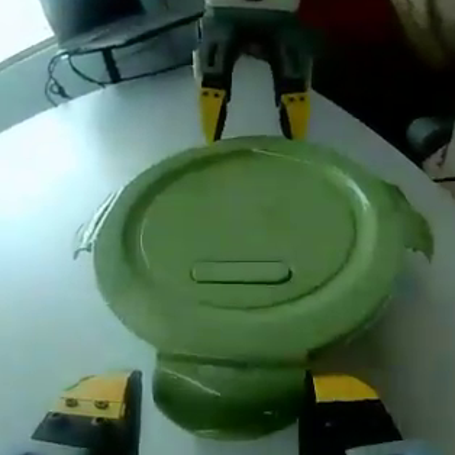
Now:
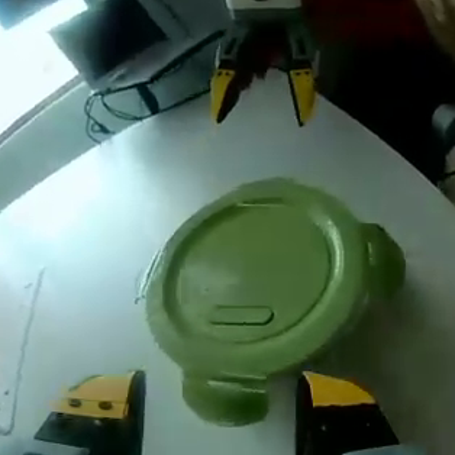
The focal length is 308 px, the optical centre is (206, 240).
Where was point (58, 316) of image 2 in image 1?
out of view
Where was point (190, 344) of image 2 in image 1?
[165, 310]
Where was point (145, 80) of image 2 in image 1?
[112, 45]
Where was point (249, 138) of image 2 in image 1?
hidden
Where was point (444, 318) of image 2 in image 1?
[449, 308]
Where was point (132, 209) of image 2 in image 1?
[81, 168]
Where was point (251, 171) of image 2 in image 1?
hidden
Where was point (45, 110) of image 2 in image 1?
[4, 71]
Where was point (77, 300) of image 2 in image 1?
[4, 263]
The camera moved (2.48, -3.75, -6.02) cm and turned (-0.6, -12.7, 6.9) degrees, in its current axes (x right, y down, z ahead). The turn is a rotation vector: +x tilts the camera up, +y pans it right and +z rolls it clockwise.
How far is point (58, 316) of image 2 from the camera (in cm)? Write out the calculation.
Same point in image 1: out of view, so can't triangulate
Estimated depth ≈ 38.5 cm
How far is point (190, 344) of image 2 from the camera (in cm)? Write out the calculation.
Same point in image 1: (165, 310)
Lens distortion: small
With the camera's turn undone = (165, 310) rotated by (0.6, 12.7, -6.9) degrees = (242, 307)
Disparity in x = 242 - 190 = 52 px
Pixels from centre = 242 - 206 = 36 px
Depth = (focal length · move right - pixels from centre · move ahead) / disparity = (308 · 2.48 - 36 · (-6.02)) / 52 = (763.84 - (-216.72)) / 52 = 980.56 / 52 = 18.9 cm
